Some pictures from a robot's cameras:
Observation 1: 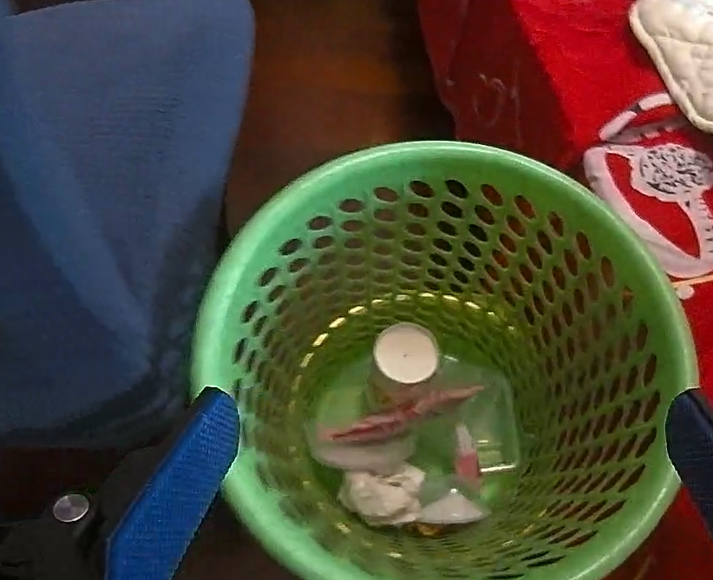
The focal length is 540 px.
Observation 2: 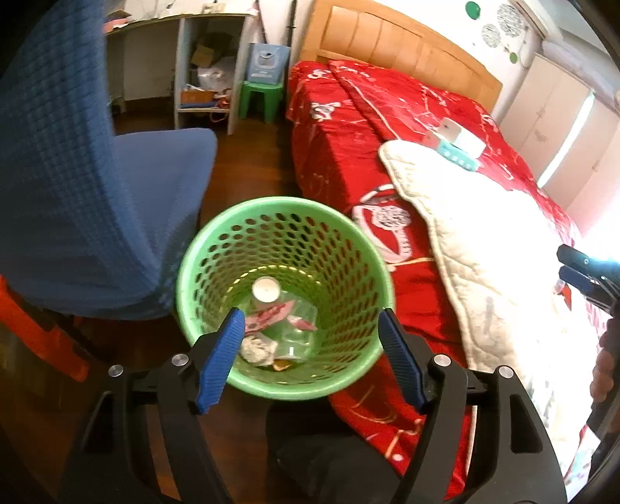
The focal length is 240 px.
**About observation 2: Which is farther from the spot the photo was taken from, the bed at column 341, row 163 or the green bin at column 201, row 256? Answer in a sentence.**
The bed is the farther one.

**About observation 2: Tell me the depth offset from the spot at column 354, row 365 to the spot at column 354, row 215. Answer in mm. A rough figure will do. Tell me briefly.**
Roughly 159 millimeters farther from the camera.

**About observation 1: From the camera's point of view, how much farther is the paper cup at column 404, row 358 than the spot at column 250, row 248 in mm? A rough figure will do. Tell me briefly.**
147 millimeters behind.

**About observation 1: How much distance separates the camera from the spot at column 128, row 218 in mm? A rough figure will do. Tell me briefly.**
Roughly 305 millimeters from the viewpoint.

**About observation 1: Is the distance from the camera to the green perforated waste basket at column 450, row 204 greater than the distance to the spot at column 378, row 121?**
No.

